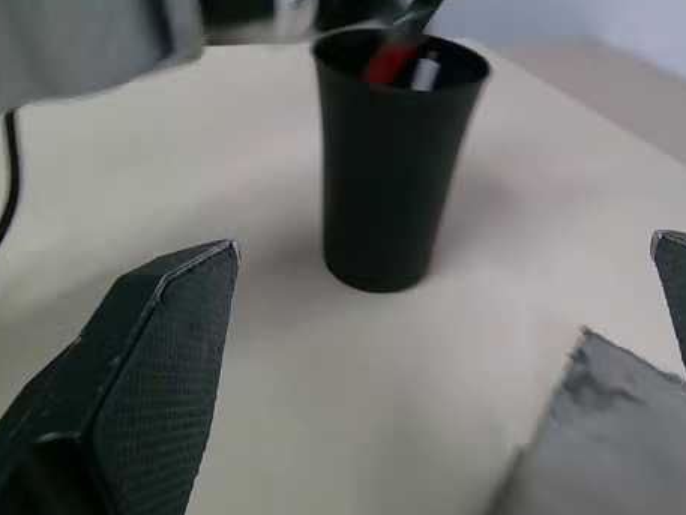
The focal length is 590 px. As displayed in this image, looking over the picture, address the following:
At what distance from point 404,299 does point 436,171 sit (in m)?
0.072

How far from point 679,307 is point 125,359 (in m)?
0.080

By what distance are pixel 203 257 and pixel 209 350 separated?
1.4 cm

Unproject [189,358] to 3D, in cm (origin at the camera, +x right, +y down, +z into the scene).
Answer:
(-2.0, 1.3, 8.1)

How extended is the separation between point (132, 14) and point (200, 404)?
129 millimetres

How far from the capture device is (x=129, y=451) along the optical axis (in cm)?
6.5

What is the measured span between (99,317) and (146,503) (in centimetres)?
2.2

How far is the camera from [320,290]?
0.305 metres

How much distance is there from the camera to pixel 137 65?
0.180 metres

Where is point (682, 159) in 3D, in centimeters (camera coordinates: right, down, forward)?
(28.1, -8.1, 46.7)

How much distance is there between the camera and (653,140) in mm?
495

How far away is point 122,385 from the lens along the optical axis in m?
0.064

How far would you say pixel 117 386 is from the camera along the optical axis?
63 millimetres

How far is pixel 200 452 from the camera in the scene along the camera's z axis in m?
0.086

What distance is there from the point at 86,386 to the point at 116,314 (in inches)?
0.44

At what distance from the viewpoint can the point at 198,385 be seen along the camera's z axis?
8.5 centimetres

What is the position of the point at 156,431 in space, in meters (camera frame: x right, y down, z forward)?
(-0.021, 0.020, 0.071)

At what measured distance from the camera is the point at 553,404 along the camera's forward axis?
0.235 meters
